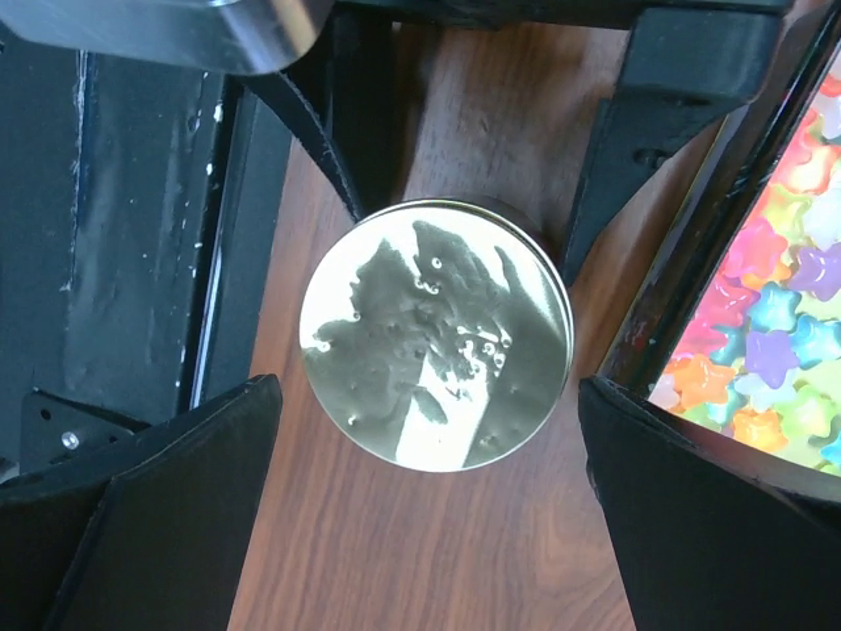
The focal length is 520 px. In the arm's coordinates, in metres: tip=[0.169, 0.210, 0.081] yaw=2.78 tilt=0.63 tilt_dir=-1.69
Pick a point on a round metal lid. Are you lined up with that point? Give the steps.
Round metal lid: at (436, 314)
Where the gripper would land if lowered vertically: (429, 377)
Error right in the image ~ 0.002 m
Error up in the image ~ 0.020 m
Image right, in the arm's axes = (cos(yaw), sin(yaw)) = (cos(2.78), sin(2.78)) = (-0.935, 0.354)
Image up, in the arm's axes = (-sin(yaw), cos(yaw)) = (-0.354, -0.935)
Move = error right * image right + error up * image up = 0.002 * (-0.935, 0.354) + 0.020 * (-0.354, -0.935) = (-0.009, -0.018) m
New position = tip + move = (0.169, 0.210) + (-0.009, -0.018) = (0.160, 0.192) m
Distance to move = sqrt((-0.009)**2 + (-0.018)**2) = 0.02012 m
Lined up (within 0.02 m)? 0.02012 >= 0.02, so no
